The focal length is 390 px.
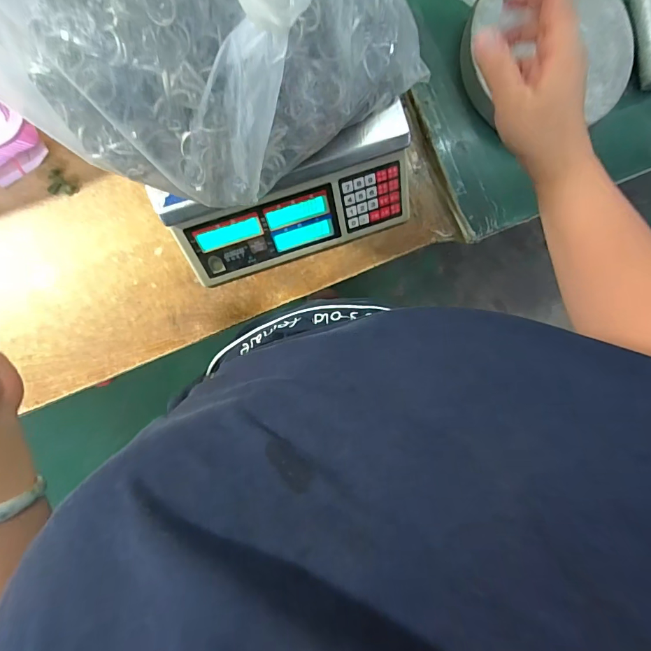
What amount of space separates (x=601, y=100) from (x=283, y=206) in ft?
1.358

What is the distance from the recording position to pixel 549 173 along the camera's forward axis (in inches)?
11.03

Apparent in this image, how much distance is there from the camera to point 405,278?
47.13 inches

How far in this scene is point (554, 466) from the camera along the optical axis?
0.123 meters

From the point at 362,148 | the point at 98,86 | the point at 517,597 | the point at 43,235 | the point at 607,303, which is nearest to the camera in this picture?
the point at 517,597

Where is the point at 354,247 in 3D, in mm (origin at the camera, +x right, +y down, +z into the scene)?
(39, -102, 510)

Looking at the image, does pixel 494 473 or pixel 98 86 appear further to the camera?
pixel 98 86

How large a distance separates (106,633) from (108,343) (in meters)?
0.439

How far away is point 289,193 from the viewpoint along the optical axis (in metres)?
0.433

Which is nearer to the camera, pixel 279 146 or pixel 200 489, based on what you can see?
pixel 200 489

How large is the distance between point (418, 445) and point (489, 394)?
1.38 inches

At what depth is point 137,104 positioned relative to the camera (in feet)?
0.916

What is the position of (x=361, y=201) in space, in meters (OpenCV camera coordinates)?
(0.044, -0.149, 0.465)

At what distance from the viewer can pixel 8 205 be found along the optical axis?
1.592 feet

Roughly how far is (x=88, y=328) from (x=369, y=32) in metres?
0.446

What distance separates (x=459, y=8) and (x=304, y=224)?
34.7 cm

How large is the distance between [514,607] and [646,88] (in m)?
0.657

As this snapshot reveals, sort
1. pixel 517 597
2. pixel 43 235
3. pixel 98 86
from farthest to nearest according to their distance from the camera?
pixel 43 235 > pixel 98 86 > pixel 517 597

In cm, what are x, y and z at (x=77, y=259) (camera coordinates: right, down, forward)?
(-30.6, -8.2, 49.4)

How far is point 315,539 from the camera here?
0.127m

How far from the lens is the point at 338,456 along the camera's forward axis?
141 mm

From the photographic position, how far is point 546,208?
11.77 inches

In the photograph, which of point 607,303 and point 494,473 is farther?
point 607,303
